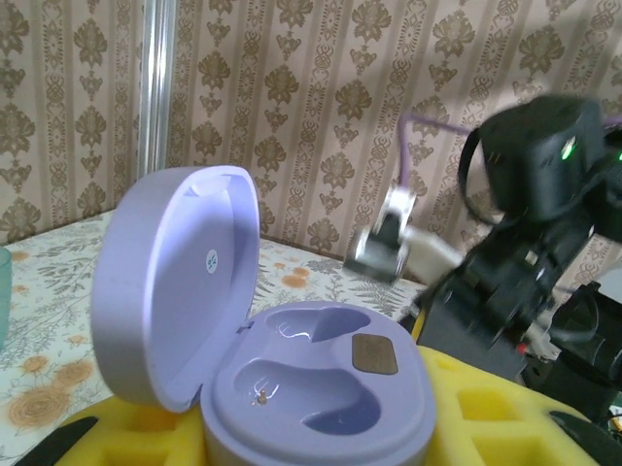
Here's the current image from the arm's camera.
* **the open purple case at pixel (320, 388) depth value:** 0.067m
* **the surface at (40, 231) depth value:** 0.611m
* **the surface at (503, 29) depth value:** 0.610m
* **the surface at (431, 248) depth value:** 0.252m
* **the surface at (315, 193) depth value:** 0.764m
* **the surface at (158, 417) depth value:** 0.063m
